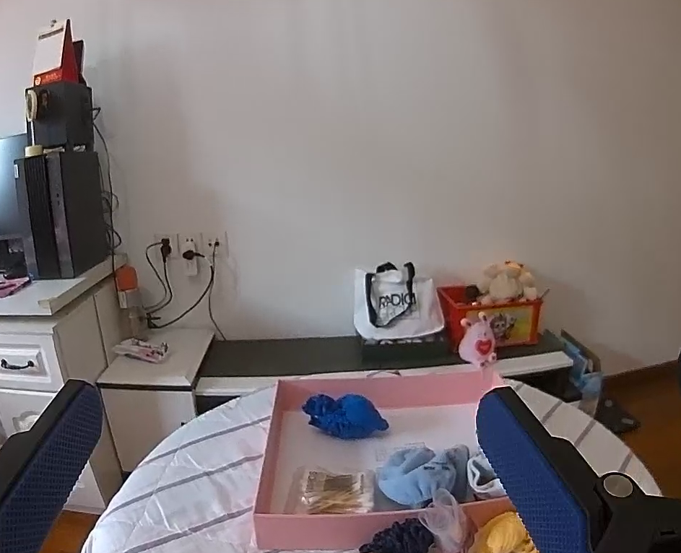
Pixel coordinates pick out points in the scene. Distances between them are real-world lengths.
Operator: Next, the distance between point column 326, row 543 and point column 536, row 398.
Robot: 38 cm
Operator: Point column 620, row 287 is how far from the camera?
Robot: 176 cm
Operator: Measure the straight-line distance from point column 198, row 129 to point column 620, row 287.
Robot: 187 cm
